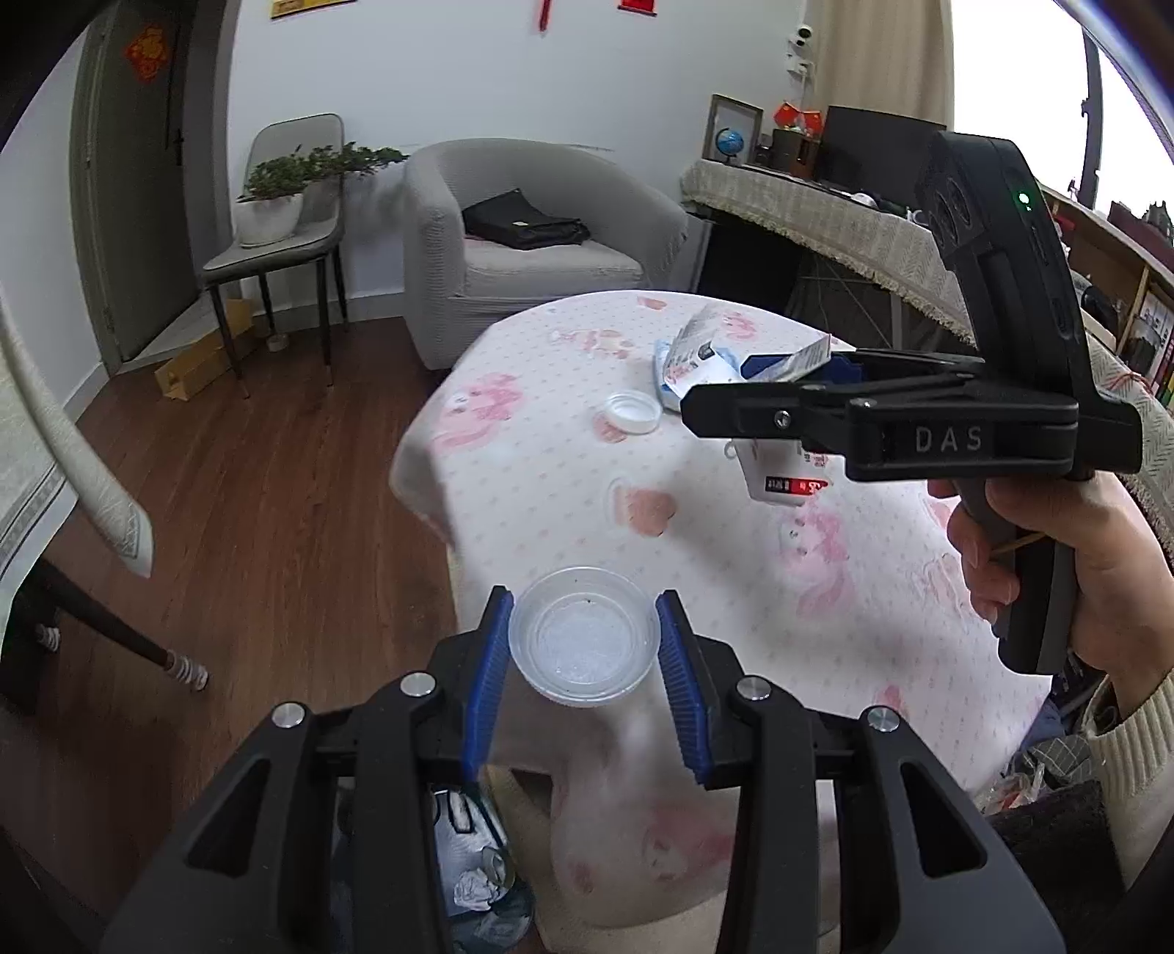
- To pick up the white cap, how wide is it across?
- Roughly 3.4 centimetres
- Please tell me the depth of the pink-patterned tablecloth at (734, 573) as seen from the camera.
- Roughly 18.2 centimetres
